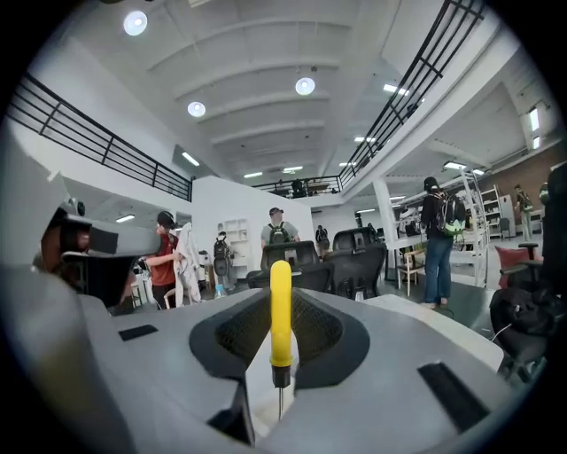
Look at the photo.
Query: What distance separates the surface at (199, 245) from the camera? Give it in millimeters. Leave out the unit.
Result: 3632
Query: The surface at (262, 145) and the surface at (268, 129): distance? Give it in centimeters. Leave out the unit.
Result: 93.8
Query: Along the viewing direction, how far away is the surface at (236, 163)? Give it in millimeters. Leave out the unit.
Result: 6636
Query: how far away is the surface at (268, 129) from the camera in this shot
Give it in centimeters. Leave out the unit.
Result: 494.0
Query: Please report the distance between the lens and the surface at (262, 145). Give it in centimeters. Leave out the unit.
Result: 575.7
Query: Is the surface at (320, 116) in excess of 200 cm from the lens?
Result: yes
